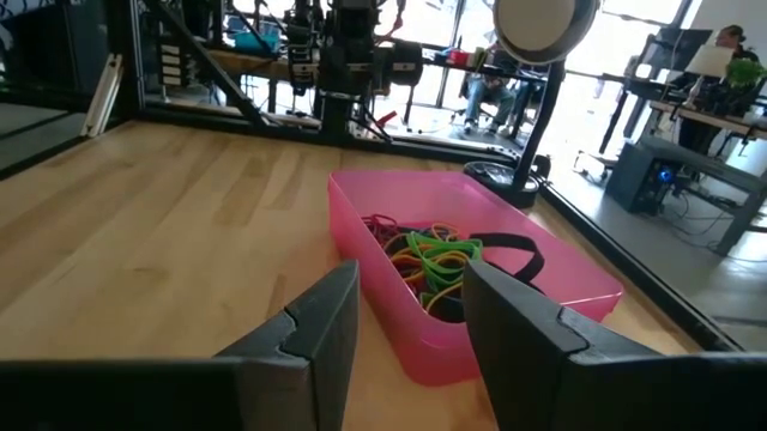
How far is the pink bin @ (414, 196) from the end effector fingertips in millimetres? Answer in JSON. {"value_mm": 386}
